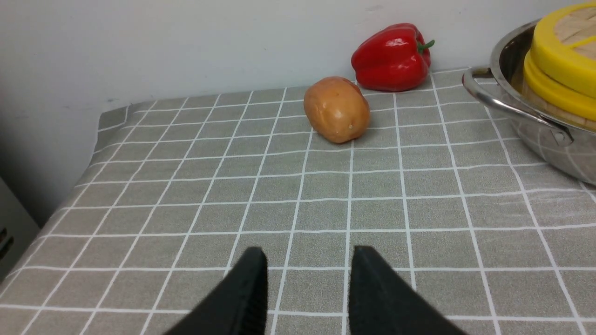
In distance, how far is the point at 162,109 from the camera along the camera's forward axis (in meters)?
0.569

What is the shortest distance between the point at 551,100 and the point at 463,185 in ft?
0.306

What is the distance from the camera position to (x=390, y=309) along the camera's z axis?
82 millimetres

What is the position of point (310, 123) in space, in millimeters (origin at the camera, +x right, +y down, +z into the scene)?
(12, -52, 450)

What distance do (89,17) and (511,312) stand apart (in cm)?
56.4

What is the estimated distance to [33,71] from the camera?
23.50 inches

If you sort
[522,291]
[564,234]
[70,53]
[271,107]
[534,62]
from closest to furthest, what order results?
1. [522,291]
2. [564,234]
3. [534,62]
4. [271,107]
5. [70,53]

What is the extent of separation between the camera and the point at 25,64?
0.591m

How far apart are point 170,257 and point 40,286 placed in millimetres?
107

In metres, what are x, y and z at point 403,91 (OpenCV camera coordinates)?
(0.125, -0.097, 0.506)

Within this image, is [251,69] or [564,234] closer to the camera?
[564,234]

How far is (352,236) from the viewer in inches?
13.23

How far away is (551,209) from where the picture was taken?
12.90 inches

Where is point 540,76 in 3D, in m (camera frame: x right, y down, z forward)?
(0.189, -0.076, 0.332)

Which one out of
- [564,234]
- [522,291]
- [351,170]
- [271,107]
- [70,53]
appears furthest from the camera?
[70,53]

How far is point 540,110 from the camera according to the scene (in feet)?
1.012

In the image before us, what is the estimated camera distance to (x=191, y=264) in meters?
0.339

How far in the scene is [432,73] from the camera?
0.532 m

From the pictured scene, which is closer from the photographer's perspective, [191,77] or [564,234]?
[564,234]

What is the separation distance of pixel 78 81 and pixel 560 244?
2.006ft

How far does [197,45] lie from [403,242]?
0.383 metres

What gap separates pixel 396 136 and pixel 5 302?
1.238 feet
